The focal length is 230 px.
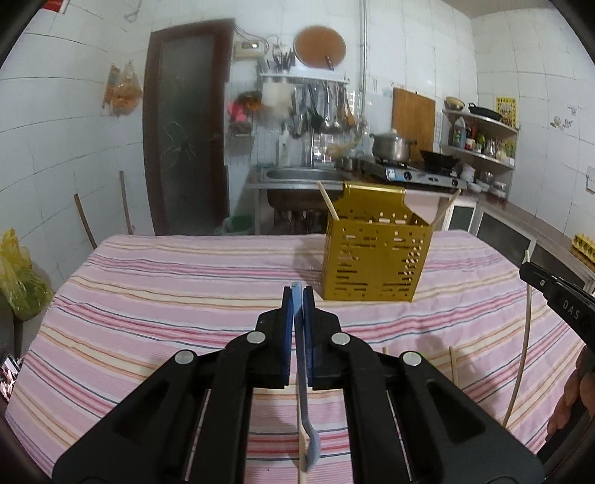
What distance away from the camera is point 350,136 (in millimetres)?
1465

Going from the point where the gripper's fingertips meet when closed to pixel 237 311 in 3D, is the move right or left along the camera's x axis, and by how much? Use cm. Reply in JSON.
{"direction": "left", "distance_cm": 8.5}

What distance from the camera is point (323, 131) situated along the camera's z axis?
1365mm

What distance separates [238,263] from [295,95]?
1.31m

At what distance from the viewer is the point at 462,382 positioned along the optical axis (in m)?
0.18

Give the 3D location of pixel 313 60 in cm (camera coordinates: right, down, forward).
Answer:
(10.8, -120.5, 123.0)

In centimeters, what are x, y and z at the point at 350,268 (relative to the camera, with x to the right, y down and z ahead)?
(7.6, 4.4, 32.0)

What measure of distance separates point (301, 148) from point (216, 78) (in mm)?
789

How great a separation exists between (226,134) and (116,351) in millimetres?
1487

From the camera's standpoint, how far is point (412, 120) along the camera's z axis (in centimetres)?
149.0

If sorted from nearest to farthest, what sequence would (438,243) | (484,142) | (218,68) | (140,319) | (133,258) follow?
1. (140,319)
2. (133,258)
3. (438,243)
4. (218,68)
5. (484,142)

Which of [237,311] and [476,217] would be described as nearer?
[237,311]

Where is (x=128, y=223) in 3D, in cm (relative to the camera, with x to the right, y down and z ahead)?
(-138.0, -11.1, 150.2)

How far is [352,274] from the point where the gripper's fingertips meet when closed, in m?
0.21

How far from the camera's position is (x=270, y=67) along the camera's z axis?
46.94 inches

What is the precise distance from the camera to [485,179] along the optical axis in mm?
1479

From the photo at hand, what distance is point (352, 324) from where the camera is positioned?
293 millimetres

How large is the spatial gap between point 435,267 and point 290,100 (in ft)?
4.26

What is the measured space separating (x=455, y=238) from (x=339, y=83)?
1.30 metres

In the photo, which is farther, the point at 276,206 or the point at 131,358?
the point at 276,206

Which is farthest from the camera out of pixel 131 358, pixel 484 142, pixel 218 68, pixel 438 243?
pixel 484 142

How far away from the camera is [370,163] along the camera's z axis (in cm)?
134.2

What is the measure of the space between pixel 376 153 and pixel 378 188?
1.09m

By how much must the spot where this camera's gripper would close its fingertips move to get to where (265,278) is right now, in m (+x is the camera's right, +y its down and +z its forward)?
(-0.053, 0.034, 0.250)

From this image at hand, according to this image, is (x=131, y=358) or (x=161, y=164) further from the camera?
(x=161, y=164)

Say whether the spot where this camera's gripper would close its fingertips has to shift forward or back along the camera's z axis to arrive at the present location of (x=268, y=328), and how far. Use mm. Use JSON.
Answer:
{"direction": "back", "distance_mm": 49}

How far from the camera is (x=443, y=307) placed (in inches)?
12.33
